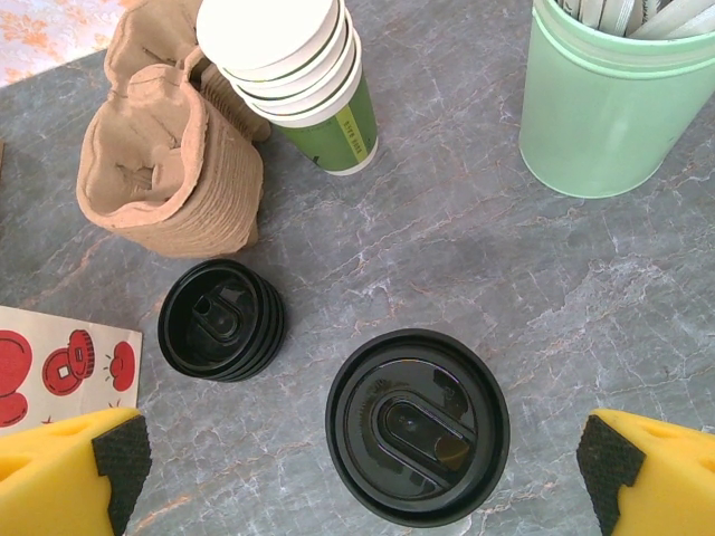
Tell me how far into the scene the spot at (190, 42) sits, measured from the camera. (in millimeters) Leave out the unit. 369
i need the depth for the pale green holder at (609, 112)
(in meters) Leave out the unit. 0.234
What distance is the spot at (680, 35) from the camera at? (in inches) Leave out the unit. 7.2
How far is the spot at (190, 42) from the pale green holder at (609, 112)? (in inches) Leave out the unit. 12.9
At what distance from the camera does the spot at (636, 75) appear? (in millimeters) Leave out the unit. 202
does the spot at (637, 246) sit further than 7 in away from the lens Yes
